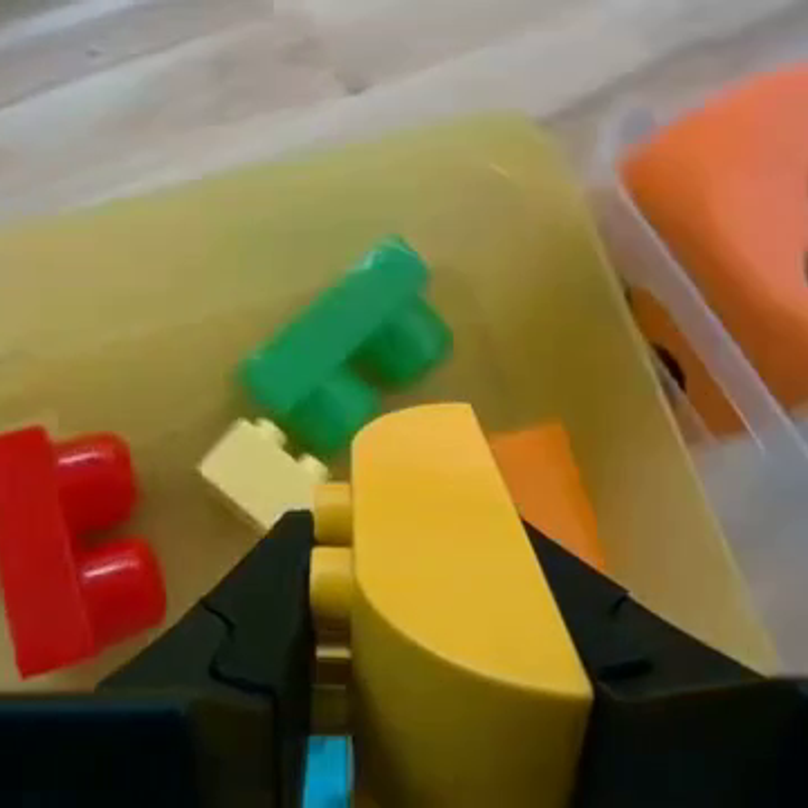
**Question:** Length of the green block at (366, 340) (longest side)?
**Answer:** About 5.8 centimetres.

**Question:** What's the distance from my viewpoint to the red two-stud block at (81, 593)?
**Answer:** About 18.9 centimetres.

